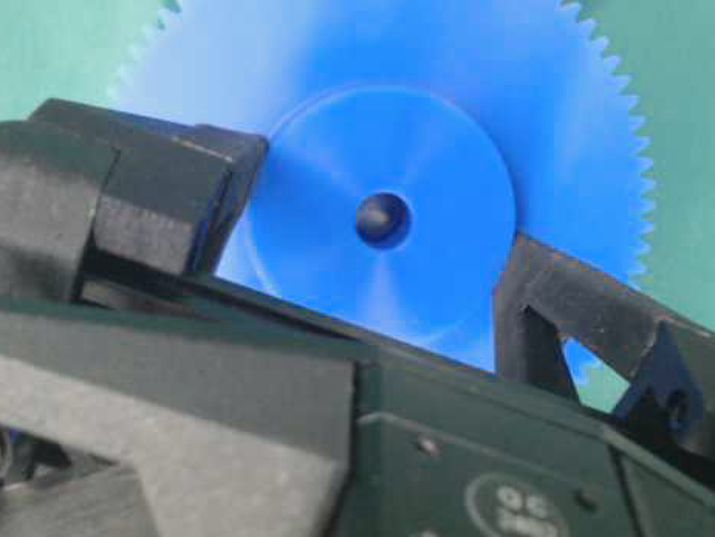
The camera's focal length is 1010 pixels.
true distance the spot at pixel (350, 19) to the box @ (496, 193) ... Box not visible.
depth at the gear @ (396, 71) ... 174 millimeters.
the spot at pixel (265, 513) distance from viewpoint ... 89 millimeters.
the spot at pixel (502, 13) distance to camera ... 173 millimeters.
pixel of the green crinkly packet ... Not in this picture.
